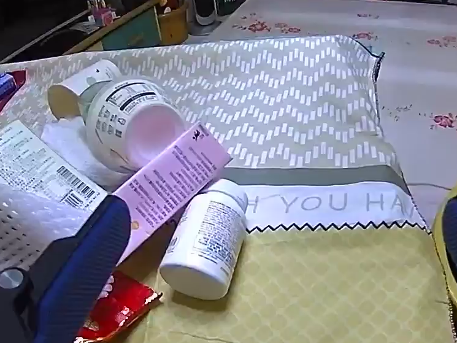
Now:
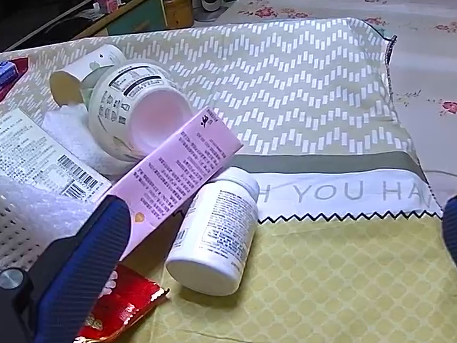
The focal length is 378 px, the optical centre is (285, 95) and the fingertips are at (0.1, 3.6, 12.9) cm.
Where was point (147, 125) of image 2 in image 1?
[142, 138]
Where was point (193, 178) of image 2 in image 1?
[185, 189]
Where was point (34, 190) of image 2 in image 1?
[36, 198]
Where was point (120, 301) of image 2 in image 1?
[116, 304]
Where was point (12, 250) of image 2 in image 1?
[13, 255]
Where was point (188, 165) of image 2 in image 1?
[180, 176]
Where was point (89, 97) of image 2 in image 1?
[87, 111]
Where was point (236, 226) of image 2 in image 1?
[225, 234]
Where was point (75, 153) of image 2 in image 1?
[73, 164]
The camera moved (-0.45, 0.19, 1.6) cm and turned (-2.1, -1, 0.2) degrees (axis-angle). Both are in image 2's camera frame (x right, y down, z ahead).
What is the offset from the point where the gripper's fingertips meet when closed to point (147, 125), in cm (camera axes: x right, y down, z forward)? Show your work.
Match in image 1: (142, 138)
Lens distortion: small
Corrected for the turn = (142, 138) rotated by (2.1, 1, -0.2) degrees = (150, 124)
Parallax in x = 150 - 147 = 3 px, too small to triangulate
Depth by eye ≈ 27.3 cm
Right of the camera ≈ -10.5 cm
Down from the camera ≈ 2.3 cm
From the fingertips = (right, down, depth) - fingertips = (-10.5, 2.3, 27.3) - (0.1, 3.6, 12.9) = (-10.6, -1.3, 14.4) cm
If I closed now, would that point be between the fingertips? no
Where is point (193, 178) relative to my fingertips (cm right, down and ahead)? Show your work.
Match in image 1: (185, 189)
Lens distortion: small
Corrected for the turn = (185, 189) rotated by (2.1, 1, -0.2) degrees = (193, 174)
Parallax in y = 174 - 178 = -4 px, too small to triangulate
Depth by eye ≈ 23.7 cm
Right of the camera ≈ -6.0 cm
Down from the camera ≈ 5.4 cm
From the fingertips = (right, down, depth) - fingertips = (-6.0, 5.4, 23.7) - (0.1, 3.6, 12.9) = (-6.1, 1.8, 10.8) cm
If I closed now, would that point be between the fingertips? no
